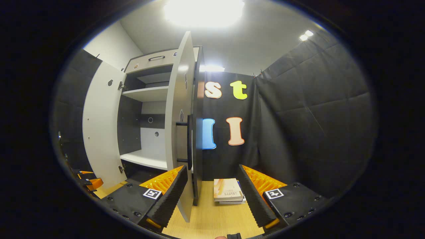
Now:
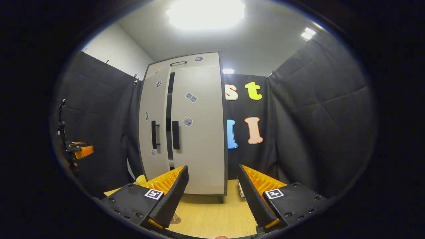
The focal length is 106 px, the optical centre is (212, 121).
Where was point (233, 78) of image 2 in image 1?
[219, 76]
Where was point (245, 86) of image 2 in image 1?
[231, 84]
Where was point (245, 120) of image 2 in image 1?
[227, 120]
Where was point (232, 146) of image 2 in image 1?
[211, 146]
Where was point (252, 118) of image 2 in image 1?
[234, 118]
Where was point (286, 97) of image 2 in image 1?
[272, 98]
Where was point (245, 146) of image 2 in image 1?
[225, 147]
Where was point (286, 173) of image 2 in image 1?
hidden
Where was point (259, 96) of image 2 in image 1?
[245, 96]
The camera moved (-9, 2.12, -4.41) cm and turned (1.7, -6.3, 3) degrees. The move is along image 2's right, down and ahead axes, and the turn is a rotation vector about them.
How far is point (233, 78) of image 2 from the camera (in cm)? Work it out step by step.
Same point in image 1: (219, 76)
Lens distortion: too large to triangulate
Depth by eye ≈ 120.5 cm
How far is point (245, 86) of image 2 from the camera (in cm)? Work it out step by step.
Same point in image 1: (231, 84)
Lens distortion: too large to triangulate
Depth by eye ≈ 117.7 cm
